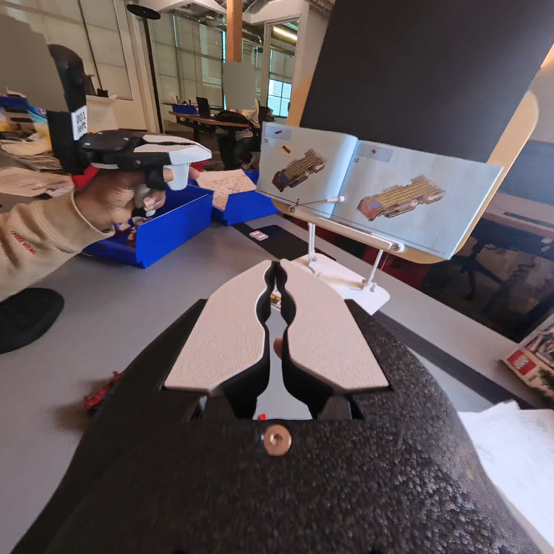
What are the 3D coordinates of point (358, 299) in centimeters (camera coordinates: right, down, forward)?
(17.1, 4.7, 48.8)

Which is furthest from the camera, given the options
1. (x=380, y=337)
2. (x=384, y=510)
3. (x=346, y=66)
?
(x=346, y=66)

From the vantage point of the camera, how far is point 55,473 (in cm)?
22.1

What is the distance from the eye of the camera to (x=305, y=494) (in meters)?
0.042

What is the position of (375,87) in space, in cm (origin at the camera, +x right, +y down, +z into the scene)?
(14.7, -28.1, 34.5)

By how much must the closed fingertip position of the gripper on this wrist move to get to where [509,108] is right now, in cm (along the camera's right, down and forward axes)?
(27.7, -19.1, 13.2)

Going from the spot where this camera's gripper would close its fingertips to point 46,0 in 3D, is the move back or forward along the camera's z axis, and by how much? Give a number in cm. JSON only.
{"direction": "forward", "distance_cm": 441.0}

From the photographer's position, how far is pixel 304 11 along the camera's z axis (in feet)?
12.749

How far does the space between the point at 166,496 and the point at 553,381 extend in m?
0.522

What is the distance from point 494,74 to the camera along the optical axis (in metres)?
0.279

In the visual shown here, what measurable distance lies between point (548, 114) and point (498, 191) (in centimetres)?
401.4

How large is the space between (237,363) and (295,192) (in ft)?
1.307

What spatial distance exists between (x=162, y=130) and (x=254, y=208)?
446.2cm

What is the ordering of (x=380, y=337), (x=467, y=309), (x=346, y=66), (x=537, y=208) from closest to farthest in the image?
(x=380, y=337)
(x=346, y=66)
(x=537, y=208)
(x=467, y=309)

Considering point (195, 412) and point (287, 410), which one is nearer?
point (195, 412)

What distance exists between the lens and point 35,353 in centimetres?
31.5

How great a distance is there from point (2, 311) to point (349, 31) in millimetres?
664

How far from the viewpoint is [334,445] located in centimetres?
4.9

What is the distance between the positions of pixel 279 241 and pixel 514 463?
1.868 ft

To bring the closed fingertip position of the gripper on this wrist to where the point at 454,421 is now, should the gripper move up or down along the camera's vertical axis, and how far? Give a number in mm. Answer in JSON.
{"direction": "down", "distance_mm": 43}

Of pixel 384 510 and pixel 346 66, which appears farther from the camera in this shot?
pixel 346 66

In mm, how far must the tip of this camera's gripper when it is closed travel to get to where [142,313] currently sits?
346

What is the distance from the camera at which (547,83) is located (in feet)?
12.858

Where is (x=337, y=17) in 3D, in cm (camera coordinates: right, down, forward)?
(9.4, -40.2, 36.0)

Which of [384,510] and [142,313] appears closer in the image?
[384,510]

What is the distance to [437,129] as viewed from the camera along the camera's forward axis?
0.314 meters

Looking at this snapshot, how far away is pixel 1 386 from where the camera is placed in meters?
0.277
